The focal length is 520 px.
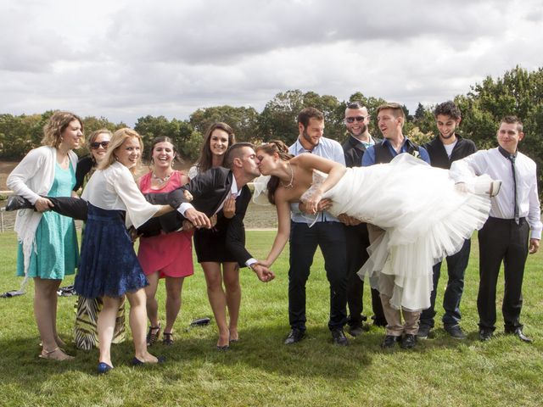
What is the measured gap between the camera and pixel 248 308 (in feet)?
22.5

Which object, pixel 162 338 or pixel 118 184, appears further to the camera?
pixel 162 338

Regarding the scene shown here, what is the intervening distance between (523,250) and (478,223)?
96cm

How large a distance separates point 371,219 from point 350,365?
1364 millimetres

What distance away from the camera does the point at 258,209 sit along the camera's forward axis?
4241cm

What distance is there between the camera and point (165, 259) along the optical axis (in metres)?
5.34

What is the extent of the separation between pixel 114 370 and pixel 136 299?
0.65 metres

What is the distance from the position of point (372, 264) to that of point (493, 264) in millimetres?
1392

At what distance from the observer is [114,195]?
465 centimetres

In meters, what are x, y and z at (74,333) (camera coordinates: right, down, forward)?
(-2.10, 1.39, 5.58)

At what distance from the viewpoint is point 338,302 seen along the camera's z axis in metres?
5.53

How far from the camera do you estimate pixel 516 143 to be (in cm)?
553

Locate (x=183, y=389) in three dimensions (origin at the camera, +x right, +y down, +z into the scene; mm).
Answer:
(-723, 1534, 4320)

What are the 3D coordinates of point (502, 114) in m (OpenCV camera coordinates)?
(14.53, -5.57, 32.97)

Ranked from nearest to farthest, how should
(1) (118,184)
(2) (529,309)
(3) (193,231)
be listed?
(1) (118,184) < (3) (193,231) < (2) (529,309)

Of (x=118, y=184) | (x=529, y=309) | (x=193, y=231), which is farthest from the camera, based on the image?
(x=529, y=309)

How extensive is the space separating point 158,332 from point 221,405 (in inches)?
71.7

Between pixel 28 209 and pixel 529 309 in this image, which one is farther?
pixel 529 309

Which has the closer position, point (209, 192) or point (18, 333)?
point (209, 192)

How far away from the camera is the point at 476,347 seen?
531cm

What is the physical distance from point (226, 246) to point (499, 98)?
32279 mm

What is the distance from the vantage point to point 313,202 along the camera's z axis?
4.74 metres

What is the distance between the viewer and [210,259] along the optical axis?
5.24 meters
